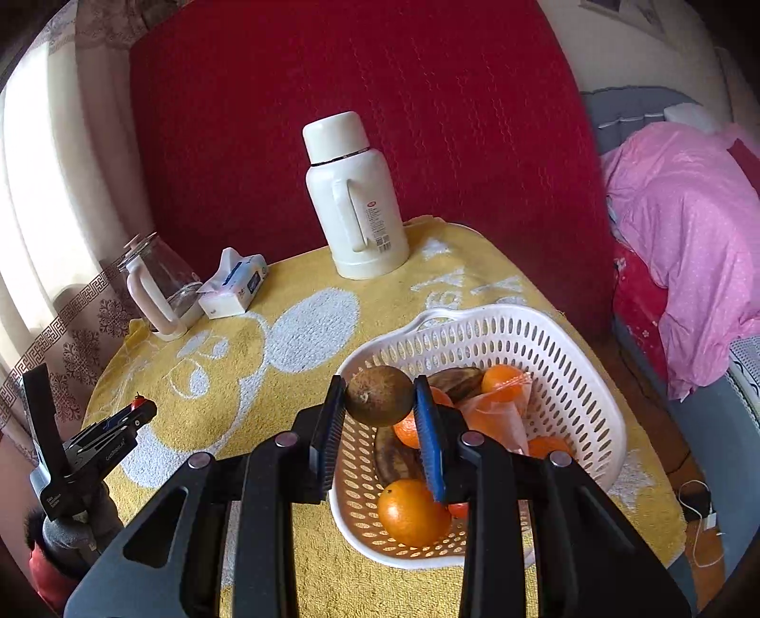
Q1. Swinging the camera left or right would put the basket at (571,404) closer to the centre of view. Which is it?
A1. Right.

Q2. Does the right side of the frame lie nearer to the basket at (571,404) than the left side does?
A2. Yes.

